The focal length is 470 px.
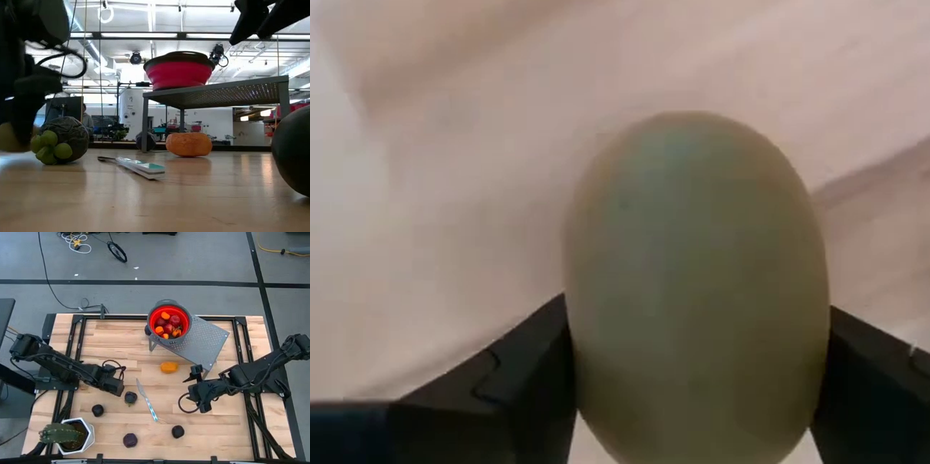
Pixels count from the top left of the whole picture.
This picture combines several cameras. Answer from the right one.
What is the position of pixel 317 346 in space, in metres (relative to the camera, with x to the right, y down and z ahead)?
(-0.083, 0.032, 0.132)

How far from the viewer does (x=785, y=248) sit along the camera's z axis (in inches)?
2.93

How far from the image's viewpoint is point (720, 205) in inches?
2.85

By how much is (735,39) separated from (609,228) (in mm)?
67

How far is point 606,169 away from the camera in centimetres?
8.2

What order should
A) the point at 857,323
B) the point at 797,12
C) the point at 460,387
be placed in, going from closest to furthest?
the point at 460,387 < the point at 857,323 < the point at 797,12

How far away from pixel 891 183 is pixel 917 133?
0.014 metres

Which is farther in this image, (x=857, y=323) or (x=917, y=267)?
(x=917, y=267)

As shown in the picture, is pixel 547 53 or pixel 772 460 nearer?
pixel 772 460

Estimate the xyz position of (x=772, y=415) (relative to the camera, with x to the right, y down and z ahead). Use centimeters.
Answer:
(2.6, 3.1, 7.5)

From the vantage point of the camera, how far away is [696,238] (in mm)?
72

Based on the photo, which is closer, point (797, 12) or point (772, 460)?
point (772, 460)

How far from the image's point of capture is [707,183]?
0.239 feet

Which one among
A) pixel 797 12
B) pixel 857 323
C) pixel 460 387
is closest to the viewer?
pixel 460 387

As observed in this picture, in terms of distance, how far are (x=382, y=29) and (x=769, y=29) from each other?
9.5cm

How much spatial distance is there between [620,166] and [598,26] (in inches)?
2.10

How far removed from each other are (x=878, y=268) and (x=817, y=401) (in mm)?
58

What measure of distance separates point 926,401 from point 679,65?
0.090 metres

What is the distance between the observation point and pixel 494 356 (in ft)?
0.237

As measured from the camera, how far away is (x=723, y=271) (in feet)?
0.236

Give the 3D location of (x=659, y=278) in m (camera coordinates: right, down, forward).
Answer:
(0.006, 0.007, 0.073)

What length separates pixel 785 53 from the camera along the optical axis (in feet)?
0.375

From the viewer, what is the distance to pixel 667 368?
0.244ft
